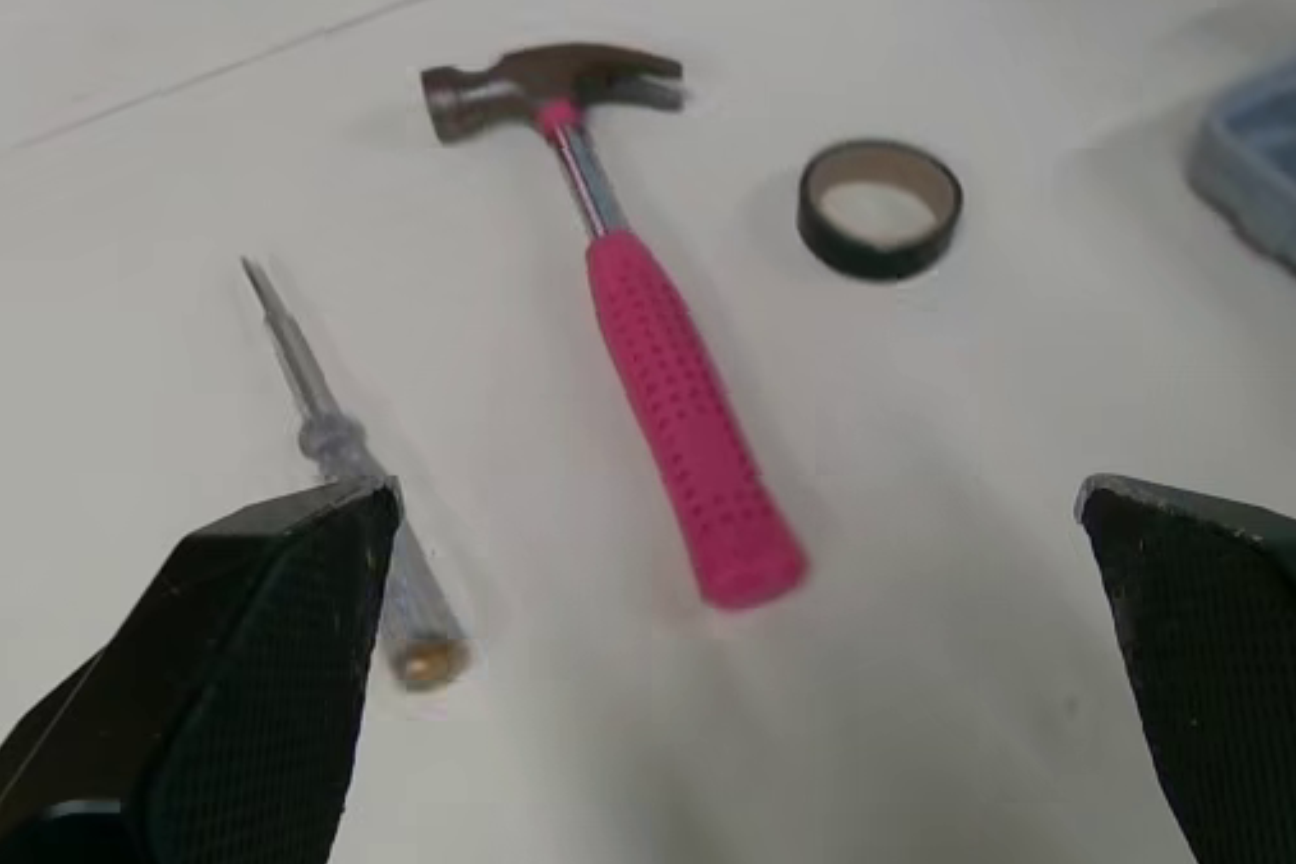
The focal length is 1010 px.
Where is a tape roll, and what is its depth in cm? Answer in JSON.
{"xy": [860, 164], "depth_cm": 27.5}
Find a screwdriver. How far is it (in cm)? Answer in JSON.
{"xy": [423, 637], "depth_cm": 20.3}
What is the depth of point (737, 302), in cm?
25.5
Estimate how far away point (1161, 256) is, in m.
0.256
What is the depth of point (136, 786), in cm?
5.6
